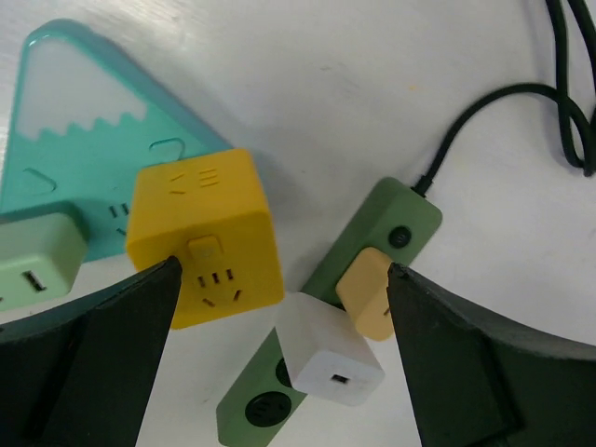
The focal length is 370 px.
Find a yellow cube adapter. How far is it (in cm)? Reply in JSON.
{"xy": [199, 211], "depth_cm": 15.6}
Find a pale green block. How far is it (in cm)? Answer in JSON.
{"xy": [42, 249], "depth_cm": 16.1}
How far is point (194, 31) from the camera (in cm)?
20.1
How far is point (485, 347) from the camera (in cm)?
7.2
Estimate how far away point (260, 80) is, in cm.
21.9
